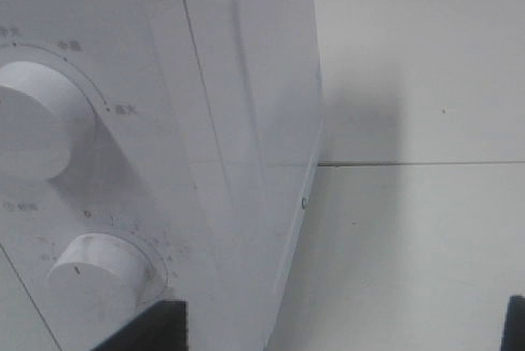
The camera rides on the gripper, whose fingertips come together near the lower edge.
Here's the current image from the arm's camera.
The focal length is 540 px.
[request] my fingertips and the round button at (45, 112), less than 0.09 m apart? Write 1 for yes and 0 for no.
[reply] 0
